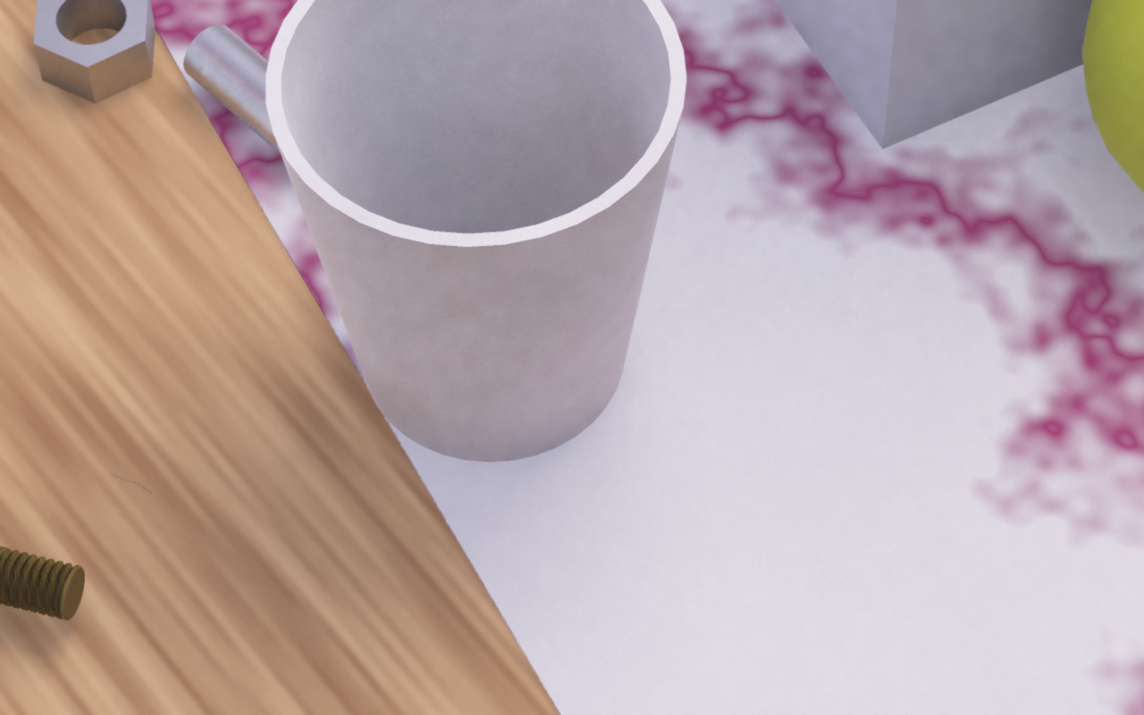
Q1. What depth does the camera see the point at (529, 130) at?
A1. About 0.702m.

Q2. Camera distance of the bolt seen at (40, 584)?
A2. About 0.669m.

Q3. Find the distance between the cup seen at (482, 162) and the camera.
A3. About 0.710m.

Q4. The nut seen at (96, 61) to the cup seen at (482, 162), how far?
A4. About 0.101m.

